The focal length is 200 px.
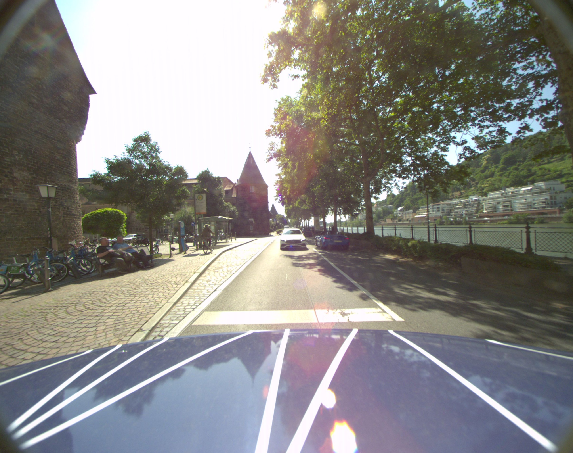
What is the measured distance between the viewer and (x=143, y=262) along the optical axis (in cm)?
757

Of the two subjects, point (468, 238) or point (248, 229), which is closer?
point (468, 238)

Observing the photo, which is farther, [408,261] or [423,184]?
[423,184]

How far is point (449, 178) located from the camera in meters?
13.2

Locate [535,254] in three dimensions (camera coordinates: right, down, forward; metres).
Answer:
(9.64, 1.02, 7.84)

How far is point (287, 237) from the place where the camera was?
14.9 m

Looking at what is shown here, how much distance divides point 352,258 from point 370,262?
1.13 metres

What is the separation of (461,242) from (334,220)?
17023 mm

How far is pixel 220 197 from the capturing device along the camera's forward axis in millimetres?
36186

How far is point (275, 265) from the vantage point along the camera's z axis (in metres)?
8.78

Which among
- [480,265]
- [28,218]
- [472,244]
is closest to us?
[480,265]

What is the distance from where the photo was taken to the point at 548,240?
24.3ft

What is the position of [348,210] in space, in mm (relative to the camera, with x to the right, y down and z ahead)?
(10899, -3319, 36249)

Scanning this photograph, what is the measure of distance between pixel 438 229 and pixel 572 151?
9.17m

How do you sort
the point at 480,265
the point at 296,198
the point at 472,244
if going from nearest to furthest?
1. the point at 480,265
2. the point at 472,244
3. the point at 296,198

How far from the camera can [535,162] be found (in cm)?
767

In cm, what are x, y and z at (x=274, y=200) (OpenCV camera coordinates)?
(-302, -681, 4797)

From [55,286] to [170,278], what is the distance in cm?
327

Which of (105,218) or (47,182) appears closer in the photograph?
(47,182)

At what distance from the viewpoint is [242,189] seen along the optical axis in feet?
150

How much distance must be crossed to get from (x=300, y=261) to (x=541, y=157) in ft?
33.4

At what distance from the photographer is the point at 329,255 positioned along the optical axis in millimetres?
12005

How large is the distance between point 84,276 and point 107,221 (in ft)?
84.5
